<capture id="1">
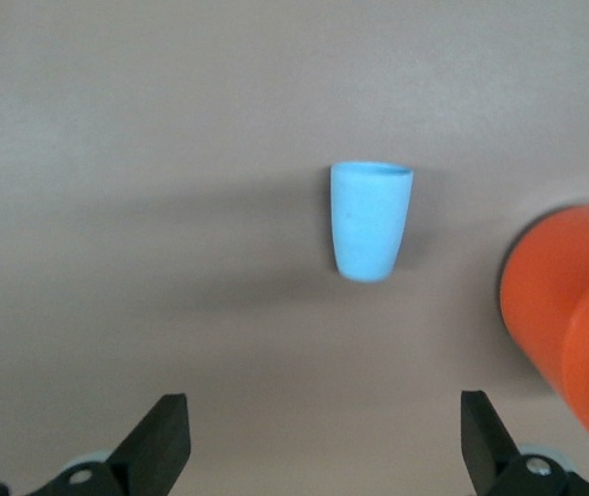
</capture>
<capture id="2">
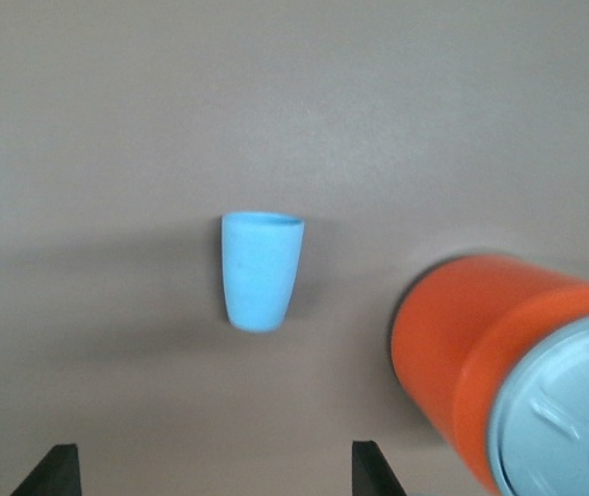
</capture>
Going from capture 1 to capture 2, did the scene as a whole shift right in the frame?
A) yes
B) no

B

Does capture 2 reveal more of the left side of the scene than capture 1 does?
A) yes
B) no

B

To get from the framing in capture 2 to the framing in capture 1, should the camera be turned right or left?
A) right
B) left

B

